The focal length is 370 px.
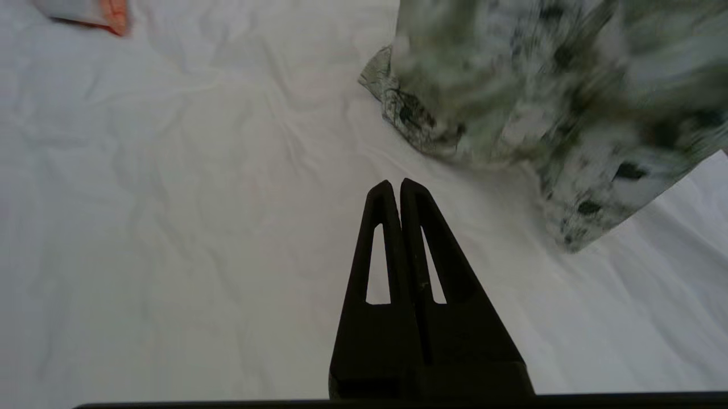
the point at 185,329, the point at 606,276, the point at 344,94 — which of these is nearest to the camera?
the point at 185,329

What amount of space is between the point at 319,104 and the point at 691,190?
45.8 centimetres

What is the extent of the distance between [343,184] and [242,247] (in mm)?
117

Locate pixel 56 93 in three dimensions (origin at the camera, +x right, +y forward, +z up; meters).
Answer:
(-0.319, 0.381, 0.121)

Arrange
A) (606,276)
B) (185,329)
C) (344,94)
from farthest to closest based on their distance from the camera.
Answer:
(344,94), (606,276), (185,329)

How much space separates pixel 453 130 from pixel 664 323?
0.279 m

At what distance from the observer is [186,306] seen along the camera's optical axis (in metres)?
0.302

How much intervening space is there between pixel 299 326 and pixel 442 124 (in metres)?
0.230

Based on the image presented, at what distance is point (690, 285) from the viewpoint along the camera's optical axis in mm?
377

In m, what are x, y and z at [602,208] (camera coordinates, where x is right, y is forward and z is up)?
(0.191, 0.290, 0.001)

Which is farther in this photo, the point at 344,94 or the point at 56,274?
the point at 344,94

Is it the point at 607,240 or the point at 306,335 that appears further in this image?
the point at 607,240

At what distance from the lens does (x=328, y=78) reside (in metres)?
0.449

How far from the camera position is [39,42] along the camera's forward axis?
41.0 centimetres

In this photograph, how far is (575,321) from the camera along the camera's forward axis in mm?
343

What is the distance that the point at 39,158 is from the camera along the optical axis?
344 mm

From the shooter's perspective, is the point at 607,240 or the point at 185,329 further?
the point at 607,240

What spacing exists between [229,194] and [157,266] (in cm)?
8.9

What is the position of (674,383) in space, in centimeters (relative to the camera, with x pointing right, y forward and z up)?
(28.2, 32.9, -15.8)

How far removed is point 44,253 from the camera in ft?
0.997

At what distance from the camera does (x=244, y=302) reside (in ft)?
1.019

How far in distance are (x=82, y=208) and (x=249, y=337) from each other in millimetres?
193

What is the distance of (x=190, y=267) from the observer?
317 mm
